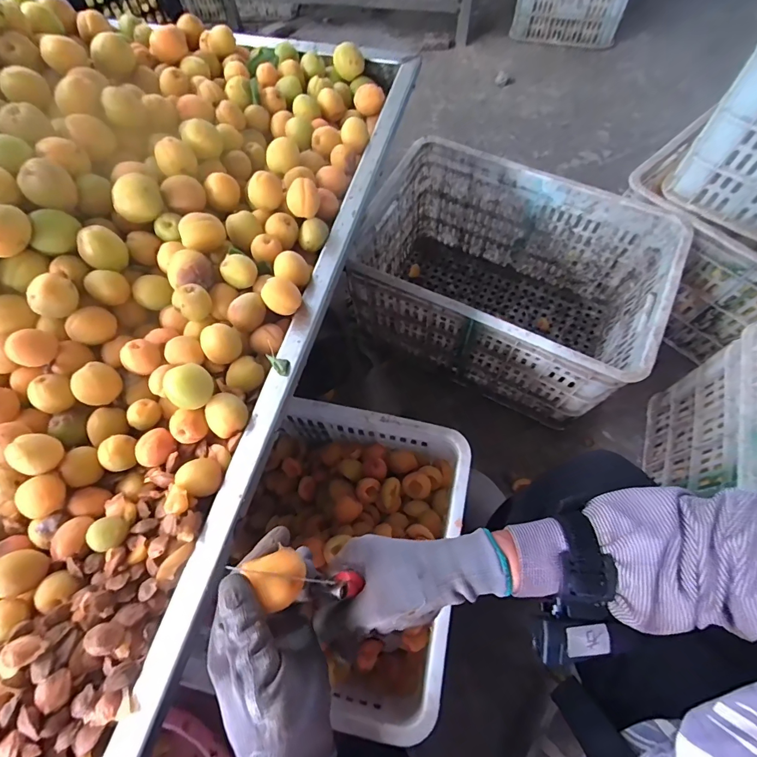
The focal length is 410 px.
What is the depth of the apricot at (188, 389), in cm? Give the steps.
Edge pixels: (162, 386), (214, 386)
Real size ≈ 4.9 cm
Size in the image = 214 − 162 = 52 px
Distance = focal length × real size ÷ size in the image = 410 × 4.9 ÷ 52 = 38.6 cm
